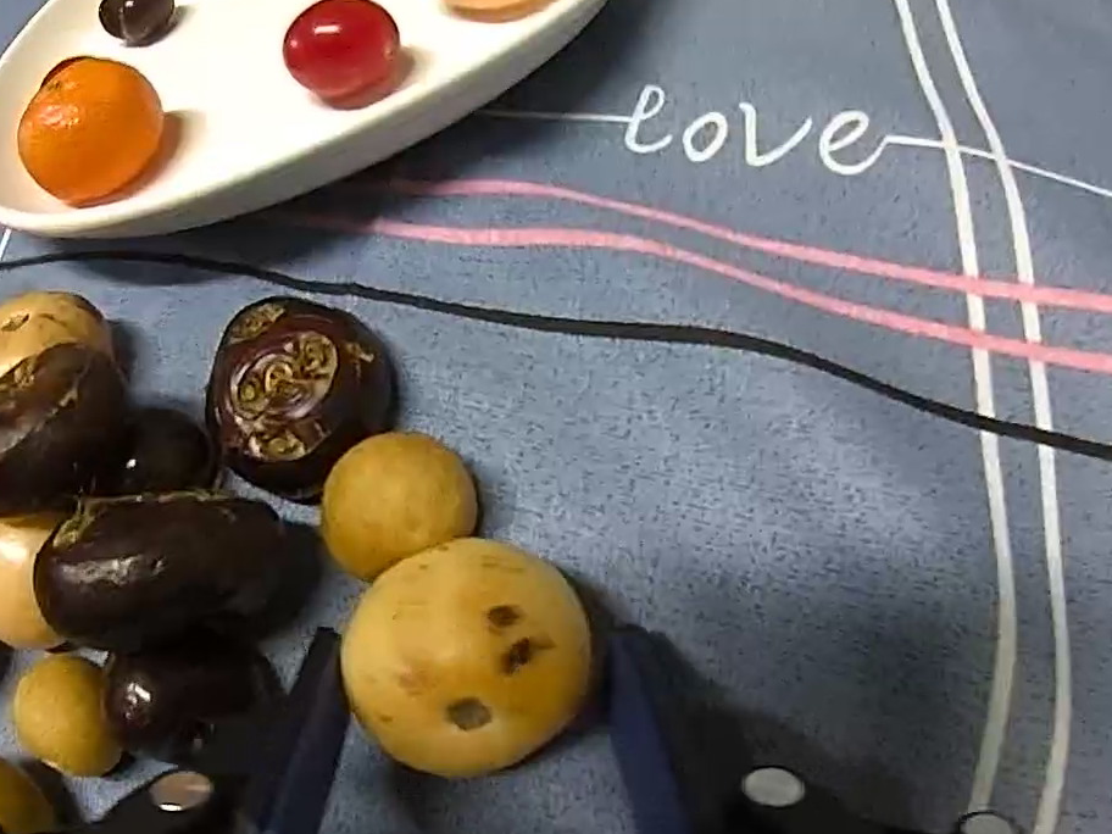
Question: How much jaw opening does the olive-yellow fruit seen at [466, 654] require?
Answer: approx. 3.8 centimeters

